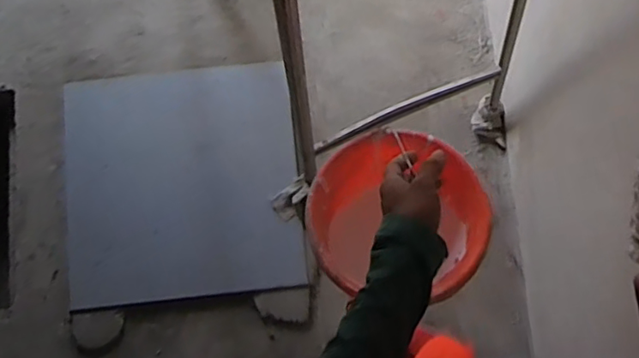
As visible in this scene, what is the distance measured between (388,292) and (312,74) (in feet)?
3.613

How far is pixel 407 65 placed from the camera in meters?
1.630

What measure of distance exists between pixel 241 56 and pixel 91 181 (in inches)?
20.70

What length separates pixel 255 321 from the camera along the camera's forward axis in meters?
1.460

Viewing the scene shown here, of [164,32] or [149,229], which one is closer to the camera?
[149,229]

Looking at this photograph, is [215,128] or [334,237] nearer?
[334,237]

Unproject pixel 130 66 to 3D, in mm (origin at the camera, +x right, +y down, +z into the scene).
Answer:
(-502, -300, 1590)

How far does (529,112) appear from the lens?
141.2cm

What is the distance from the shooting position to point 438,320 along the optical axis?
1490 millimetres

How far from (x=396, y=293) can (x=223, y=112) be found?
1.071 meters

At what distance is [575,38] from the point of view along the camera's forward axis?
1.141m

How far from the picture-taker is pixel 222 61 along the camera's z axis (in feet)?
5.373

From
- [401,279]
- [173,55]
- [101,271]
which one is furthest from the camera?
[173,55]

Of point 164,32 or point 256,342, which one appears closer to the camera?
point 256,342

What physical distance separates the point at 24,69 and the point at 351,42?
2.834 ft

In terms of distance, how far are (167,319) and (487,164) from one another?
0.911 meters

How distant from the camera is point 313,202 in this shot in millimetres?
825

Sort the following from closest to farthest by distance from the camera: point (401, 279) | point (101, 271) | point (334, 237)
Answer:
point (401, 279) → point (334, 237) → point (101, 271)

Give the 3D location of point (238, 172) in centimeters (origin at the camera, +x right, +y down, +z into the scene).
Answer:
(-20.1, -1.6, 149.1)

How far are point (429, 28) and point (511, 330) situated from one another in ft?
2.715

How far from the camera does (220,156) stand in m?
1.490

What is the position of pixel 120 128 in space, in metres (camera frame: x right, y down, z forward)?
(-0.503, -0.127, 1.512)

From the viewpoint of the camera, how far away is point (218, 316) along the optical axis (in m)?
1.449
